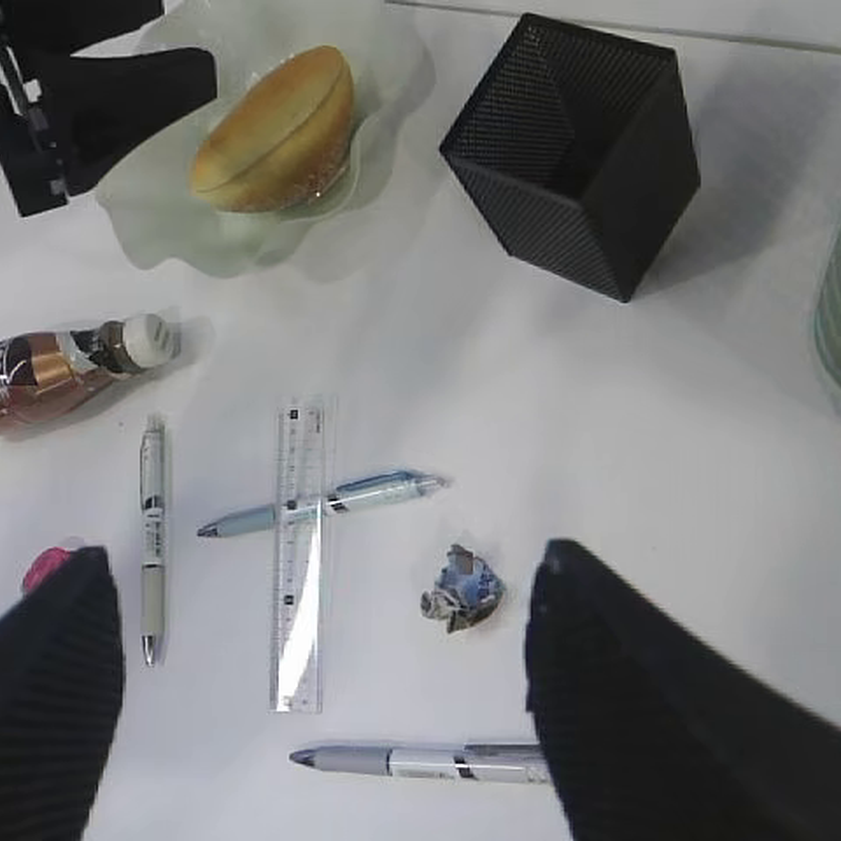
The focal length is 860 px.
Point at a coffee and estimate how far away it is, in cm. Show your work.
Position in the image: (41, 379)
Edges: (41, 331), (68, 414)
Size in pixels = √((68 - 41)² + (414 - 331)²) = 87 px
Actual size ≈ 5.7 cm
Depth = focal length · actual size / size in pixels = 860 · 5.7 / 87 = 56.3 cm
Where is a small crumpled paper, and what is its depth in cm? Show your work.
Position in the image: (466, 584)
Edges: (445, 626), (484, 559)
Size in pixels = √((484 - 445)² + (626 - 559)²) = 78 px
Actual size ≈ 3.7 cm
Depth = focal length · actual size / size in pixels = 860 · 3.7 / 78 = 40.8 cm
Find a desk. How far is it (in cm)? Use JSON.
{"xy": [743, 491], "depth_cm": 37.7}
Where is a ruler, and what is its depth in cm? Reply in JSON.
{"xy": [302, 558], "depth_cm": 46.5}
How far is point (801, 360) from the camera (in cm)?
38.3
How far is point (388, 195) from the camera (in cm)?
51.8
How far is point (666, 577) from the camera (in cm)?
38.2
